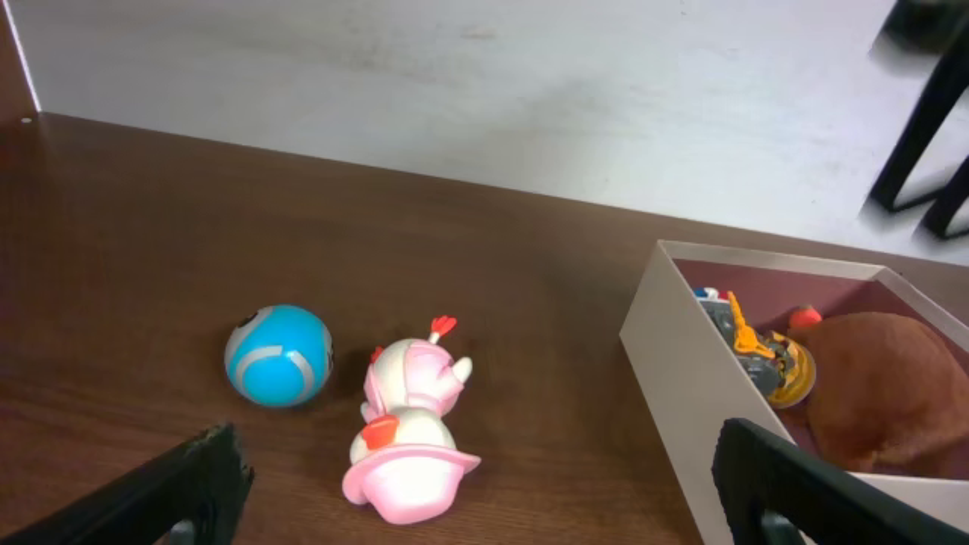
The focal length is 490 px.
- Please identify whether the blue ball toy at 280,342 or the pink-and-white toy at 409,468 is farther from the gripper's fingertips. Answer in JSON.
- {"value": "blue ball toy"}
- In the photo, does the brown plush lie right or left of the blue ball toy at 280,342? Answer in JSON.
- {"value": "right"}
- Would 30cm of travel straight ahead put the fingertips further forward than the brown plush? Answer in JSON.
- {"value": true}
